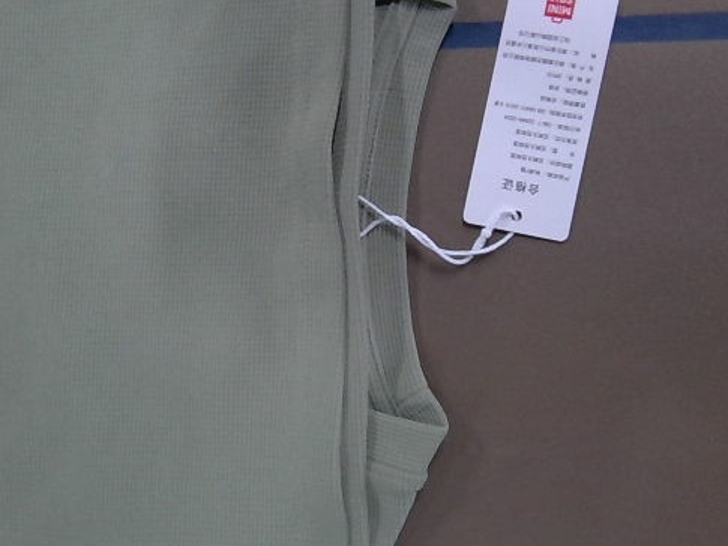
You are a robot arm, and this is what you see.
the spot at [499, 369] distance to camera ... 10.4 in
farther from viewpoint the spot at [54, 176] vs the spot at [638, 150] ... The spot at [54, 176]
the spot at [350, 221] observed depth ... 10.6 in
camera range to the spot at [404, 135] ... 10.5 in
